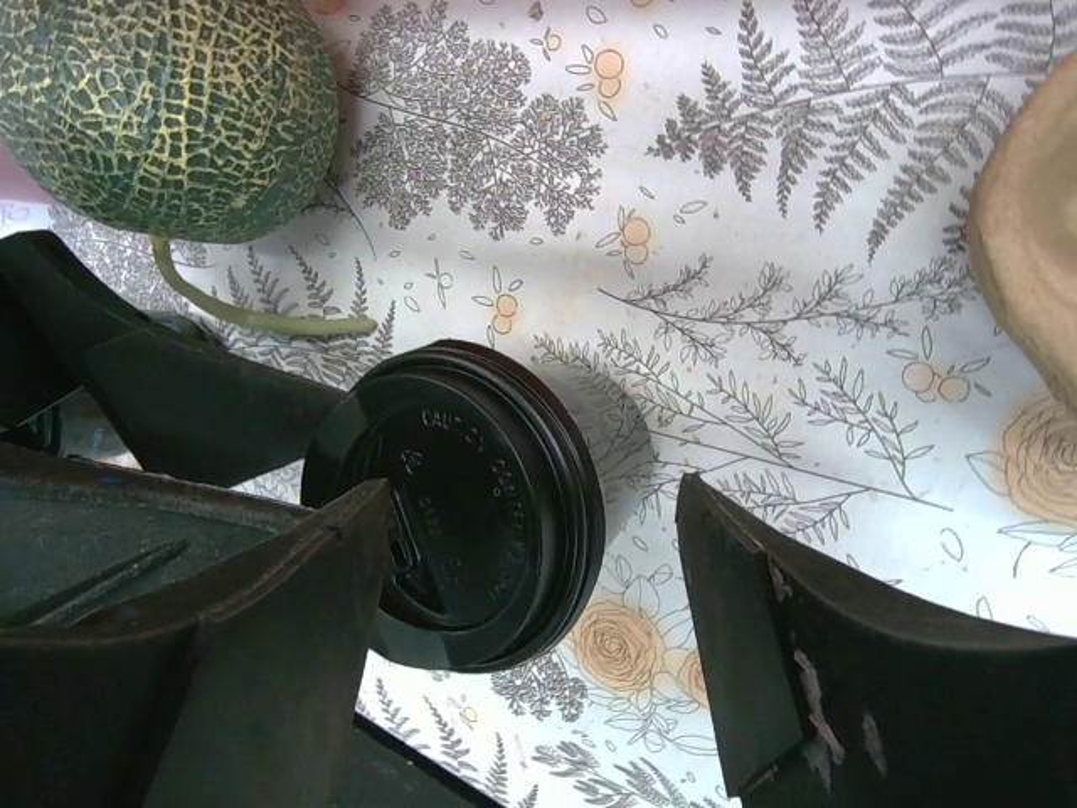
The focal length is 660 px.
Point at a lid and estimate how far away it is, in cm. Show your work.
Pixel: (498, 520)
Edges: (390, 359), (531, 657)
Span in the image = √((531 − 390)² + (657 − 359)²) = 330 px
Real span ≈ 8.8 cm
Depth = focal length × real span ÷ span in the image = 660 × 8.8 ÷ 330 = 17.6 cm
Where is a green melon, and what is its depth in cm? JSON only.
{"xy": [174, 118], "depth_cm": 20.8}
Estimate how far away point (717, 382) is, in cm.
23.5
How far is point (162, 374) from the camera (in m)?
0.213
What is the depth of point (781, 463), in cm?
22.9
